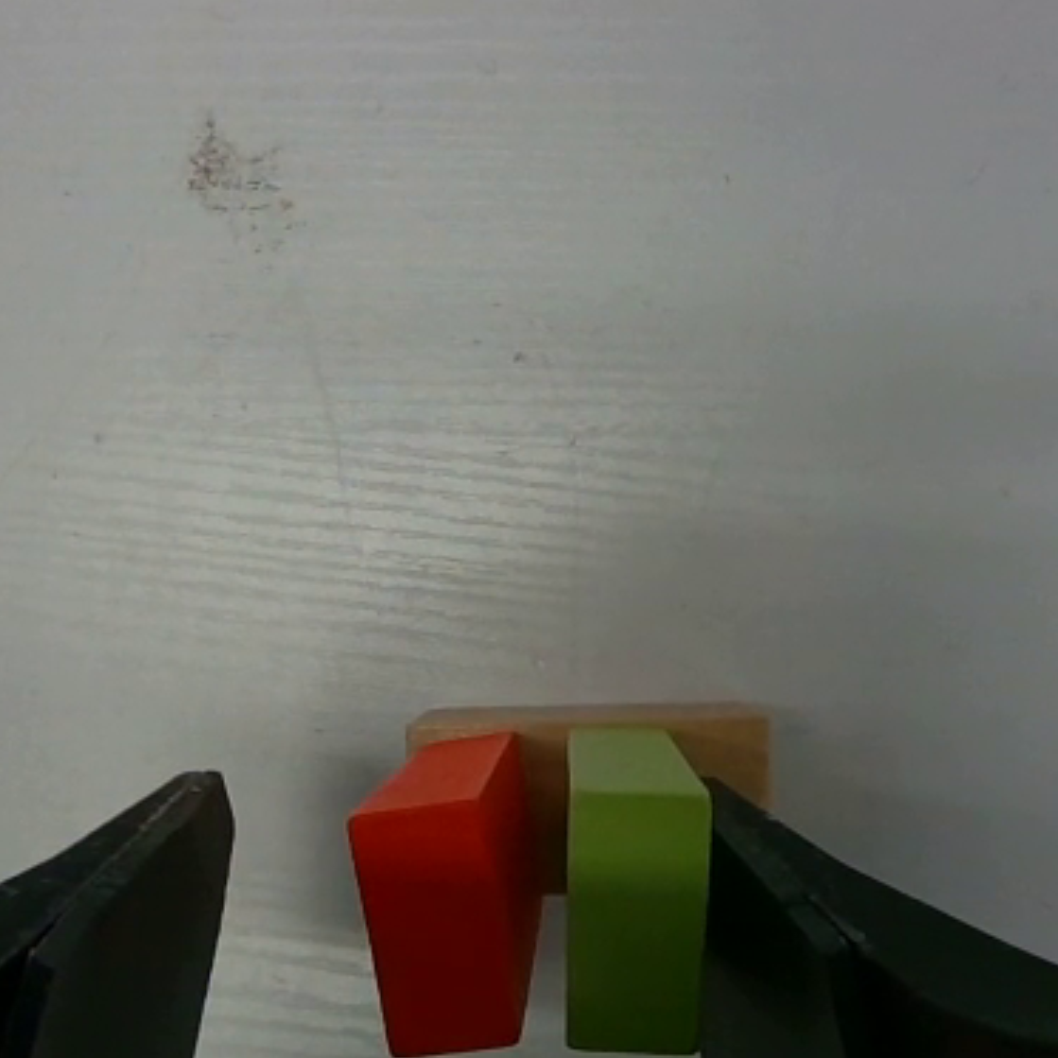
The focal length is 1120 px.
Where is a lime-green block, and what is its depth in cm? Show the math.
Position in the image: (642, 948)
Edge pixels: (568, 890), (707, 890)
Size in pixels = 707 − 568 = 139 px
Physical size ≈ 1.3 cm
Depth = focal length × physical size ÷ size in pixels = 1120 × 1.3 ÷ 139 = 10.5 cm
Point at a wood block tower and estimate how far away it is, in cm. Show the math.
Position in the image: (642, 823)
Edge pixels: (359, 882), (708, 878)
Size in pixels = √((708 − 359)² + (882 − 878)²) = 349 px
Physical size ≈ 3.3 cm
Depth = focal length × physical size ÷ size in pixels = 1120 × 3.3 ÷ 349 = 10.6 cm
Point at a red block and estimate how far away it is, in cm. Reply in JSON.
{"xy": [452, 889], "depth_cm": 10.6}
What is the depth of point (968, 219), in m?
0.17
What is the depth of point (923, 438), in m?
0.17
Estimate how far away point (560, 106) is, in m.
0.17
